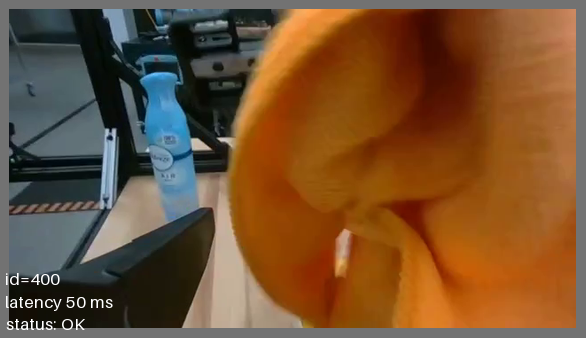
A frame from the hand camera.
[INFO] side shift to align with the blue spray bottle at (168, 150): left 19 cm
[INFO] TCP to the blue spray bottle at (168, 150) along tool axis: 29 cm
